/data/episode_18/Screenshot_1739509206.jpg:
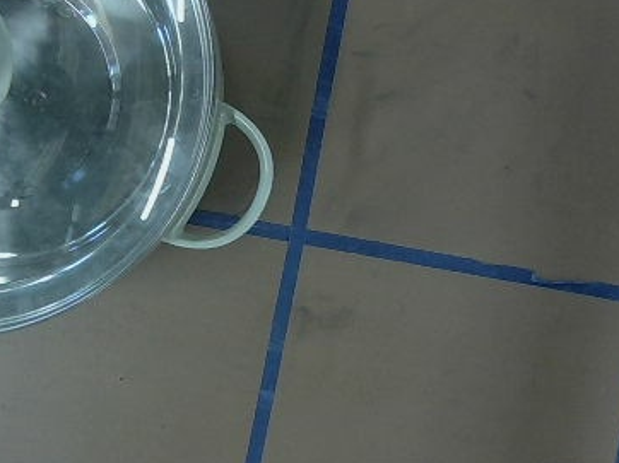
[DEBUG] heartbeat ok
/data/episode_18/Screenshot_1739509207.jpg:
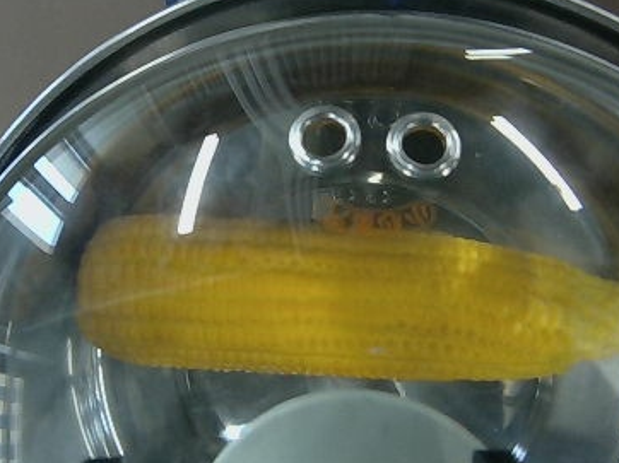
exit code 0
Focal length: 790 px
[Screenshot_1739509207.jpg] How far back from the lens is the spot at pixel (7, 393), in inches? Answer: 8.8
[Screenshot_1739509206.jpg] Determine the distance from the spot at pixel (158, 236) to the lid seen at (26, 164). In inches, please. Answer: 4.7
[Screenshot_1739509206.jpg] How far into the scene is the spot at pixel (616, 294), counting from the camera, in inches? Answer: 20.8
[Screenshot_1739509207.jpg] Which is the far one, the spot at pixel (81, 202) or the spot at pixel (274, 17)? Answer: spot at pixel (81, 202)
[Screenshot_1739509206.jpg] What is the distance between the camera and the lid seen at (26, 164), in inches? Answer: 16.8
